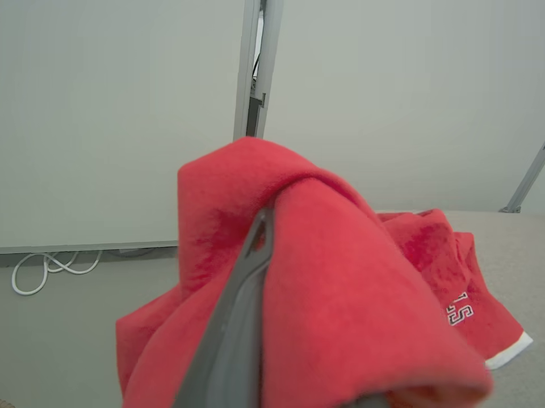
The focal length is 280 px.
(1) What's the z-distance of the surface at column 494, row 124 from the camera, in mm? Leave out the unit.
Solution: 854
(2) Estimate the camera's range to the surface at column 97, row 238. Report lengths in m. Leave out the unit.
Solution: 0.725
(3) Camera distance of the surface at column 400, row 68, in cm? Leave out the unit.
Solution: 68.8
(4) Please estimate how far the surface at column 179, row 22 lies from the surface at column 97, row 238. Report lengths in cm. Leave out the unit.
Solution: 55.1
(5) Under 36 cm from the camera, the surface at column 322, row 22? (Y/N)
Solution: N
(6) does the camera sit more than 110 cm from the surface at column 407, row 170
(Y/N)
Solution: N
